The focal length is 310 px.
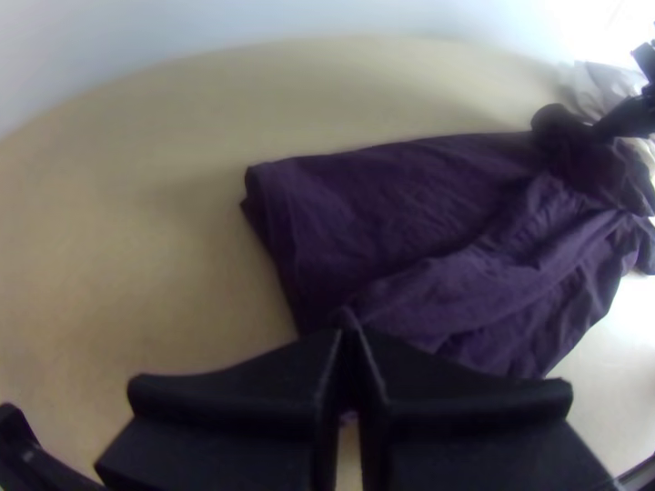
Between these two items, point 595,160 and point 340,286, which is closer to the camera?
point 340,286

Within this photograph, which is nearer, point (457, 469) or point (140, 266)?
point (457, 469)

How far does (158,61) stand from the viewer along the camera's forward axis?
0.39 m

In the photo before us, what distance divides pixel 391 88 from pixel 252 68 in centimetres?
16.4

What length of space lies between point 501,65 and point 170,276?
57.3 centimetres

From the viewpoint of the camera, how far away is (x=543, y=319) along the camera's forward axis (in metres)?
0.21

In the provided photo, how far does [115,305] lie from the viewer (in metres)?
0.19

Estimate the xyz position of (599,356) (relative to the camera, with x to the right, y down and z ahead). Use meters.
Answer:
(0.260, 0.107, 0.203)

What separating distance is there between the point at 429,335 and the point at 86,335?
0.24 m

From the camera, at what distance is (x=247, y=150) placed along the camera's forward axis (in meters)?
0.26

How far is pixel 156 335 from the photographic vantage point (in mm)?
184

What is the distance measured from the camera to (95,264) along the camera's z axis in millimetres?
199

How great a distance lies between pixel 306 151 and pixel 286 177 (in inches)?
2.00

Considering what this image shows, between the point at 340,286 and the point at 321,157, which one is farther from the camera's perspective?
the point at 321,157

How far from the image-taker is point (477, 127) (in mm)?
313

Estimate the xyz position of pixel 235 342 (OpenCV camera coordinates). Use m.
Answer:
(-0.060, 0.062, 0.189)

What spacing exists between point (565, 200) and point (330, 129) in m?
0.25

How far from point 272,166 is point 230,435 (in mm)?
212

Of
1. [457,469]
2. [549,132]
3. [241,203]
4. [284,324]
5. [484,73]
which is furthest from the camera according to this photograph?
[484,73]

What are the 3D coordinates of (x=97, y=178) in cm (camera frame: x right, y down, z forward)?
(-21.8, -6.3, 23.3)

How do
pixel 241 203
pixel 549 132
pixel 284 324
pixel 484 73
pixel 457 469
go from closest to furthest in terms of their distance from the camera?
pixel 457 469, pixel 284 324, pixel 241 203, pixel 549 132, pixel 484 73

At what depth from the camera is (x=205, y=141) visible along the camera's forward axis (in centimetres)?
26.1

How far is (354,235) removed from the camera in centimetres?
22.4
